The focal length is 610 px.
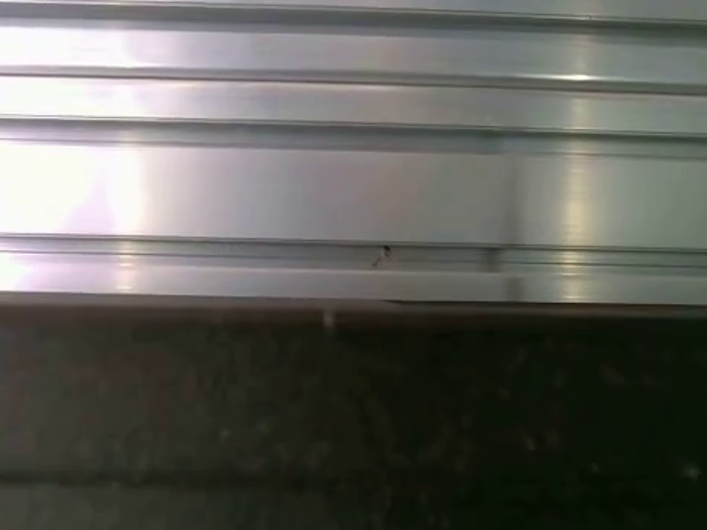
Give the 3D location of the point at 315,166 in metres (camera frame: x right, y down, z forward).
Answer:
(-0.013, -0.034, 0.213)

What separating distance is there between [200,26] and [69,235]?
0.278ft

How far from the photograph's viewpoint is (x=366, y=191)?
8.38 inches

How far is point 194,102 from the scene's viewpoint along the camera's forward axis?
203 millimetres

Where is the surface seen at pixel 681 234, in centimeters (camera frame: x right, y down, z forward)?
(11.7, -1.1, 21.0)

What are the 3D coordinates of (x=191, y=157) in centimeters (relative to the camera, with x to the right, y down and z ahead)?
(-5.6, -3.7, 21.4)

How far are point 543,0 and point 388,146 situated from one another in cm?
7.0

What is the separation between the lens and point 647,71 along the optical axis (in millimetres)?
203

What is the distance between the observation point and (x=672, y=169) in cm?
21.0

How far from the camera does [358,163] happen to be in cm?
21.3

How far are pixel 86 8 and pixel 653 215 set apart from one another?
20.5cm

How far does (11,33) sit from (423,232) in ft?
0.499

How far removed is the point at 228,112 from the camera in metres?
0.202

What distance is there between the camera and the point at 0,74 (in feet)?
0.670

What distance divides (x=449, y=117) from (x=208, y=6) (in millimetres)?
88

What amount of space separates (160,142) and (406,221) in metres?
0.090

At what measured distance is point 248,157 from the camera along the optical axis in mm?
213

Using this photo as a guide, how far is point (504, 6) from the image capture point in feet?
0.649
